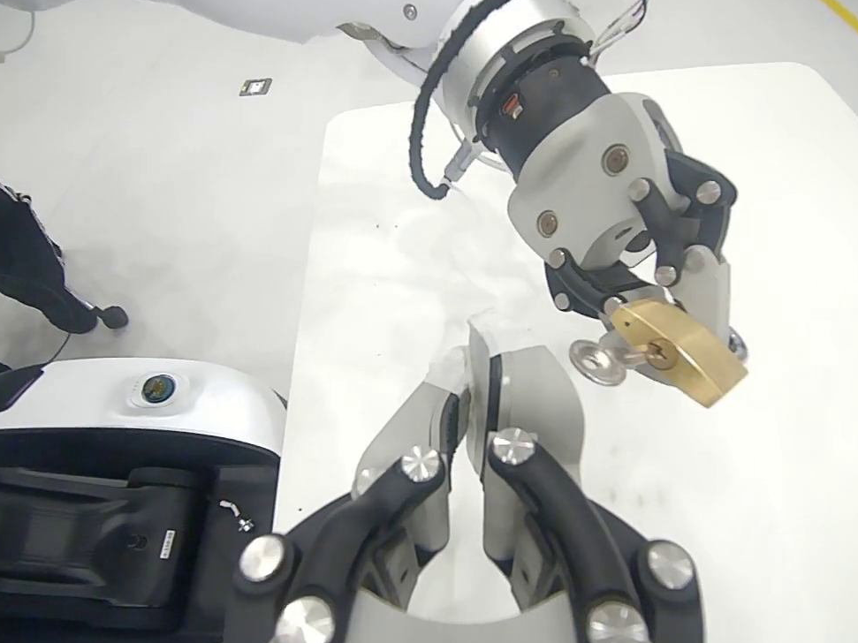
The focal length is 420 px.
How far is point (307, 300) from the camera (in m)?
0.381
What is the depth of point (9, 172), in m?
1.985
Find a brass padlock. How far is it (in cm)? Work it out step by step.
Position in the image: (692, 359)
Edges: (634, 301), (725, 392)
Span in the image = √((725 − 634)² + (392 − 301)²) = 129 px
Physical span ≈ 4.3 cm
Distance = focal length × physical span ÷ span in the image = 420 × 4.3 ÷ 129 = 14.0 cm
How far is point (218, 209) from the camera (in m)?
1.788
